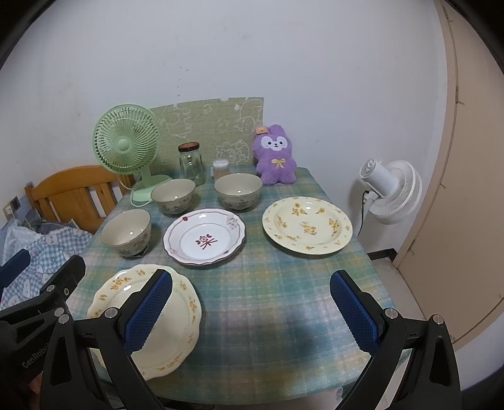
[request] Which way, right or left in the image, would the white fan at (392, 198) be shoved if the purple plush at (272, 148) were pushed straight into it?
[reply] right
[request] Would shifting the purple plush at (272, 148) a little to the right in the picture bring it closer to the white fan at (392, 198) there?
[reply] yes
